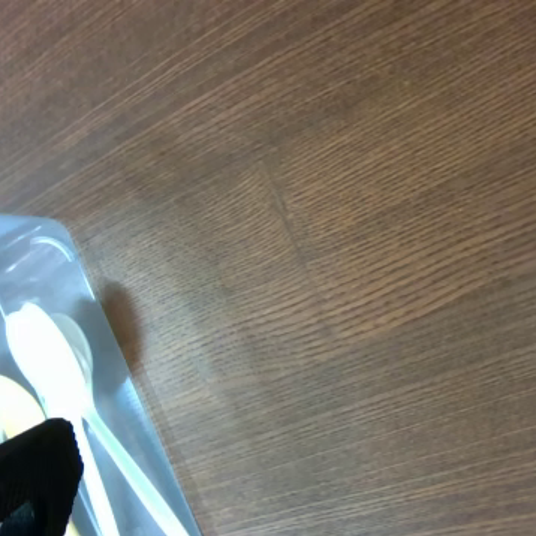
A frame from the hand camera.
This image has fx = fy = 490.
| fingertip-to-spoon at (42, 354) lateral offset | left 145 millimeters |
| the spoon at (42, 354) ahead of fingertips along the gripper's pointing direction | 142 millimeters |
